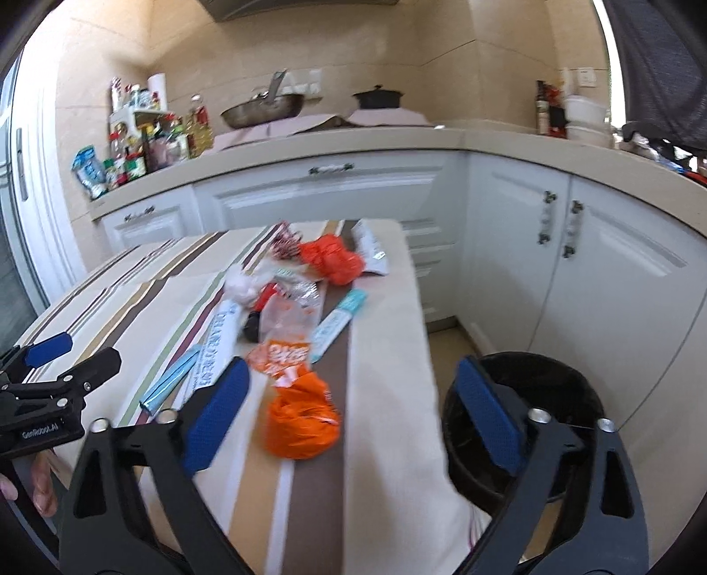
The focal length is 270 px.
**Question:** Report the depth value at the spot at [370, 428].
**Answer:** Around 15.0 cm.

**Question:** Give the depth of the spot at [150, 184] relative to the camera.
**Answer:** Around 57.6 cm.

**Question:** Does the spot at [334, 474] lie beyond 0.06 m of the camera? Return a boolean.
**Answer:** true

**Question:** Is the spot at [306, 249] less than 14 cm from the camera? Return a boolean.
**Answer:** false

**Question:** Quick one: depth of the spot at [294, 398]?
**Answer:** Depth: 13.8 cm.

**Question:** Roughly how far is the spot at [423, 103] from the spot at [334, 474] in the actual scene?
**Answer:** That's roughly 142.1 cm.

